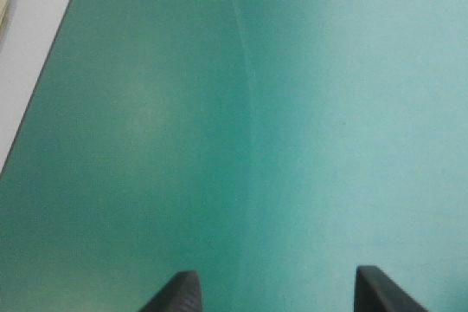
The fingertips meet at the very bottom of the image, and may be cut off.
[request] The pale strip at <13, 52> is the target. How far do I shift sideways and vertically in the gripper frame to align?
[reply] 22.6 cm to the left, 4.8 cm up
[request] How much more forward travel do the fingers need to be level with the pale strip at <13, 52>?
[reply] 29.5 cm
